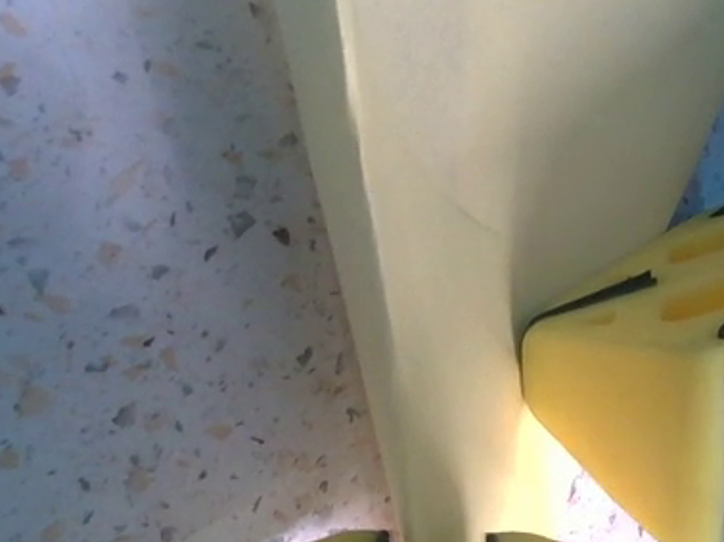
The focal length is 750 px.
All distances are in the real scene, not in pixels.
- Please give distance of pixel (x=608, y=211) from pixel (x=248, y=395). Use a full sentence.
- The estimated distance from pixel (x=248, y=395) to pixel (x=608, y=211) is 6.5 cm.
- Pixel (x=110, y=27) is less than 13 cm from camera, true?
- Yes.
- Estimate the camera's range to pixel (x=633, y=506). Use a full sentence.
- Pixel (x=633, y=506) has a depth from the camera of 9.8 cm.
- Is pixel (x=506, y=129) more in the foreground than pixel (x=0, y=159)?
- No.
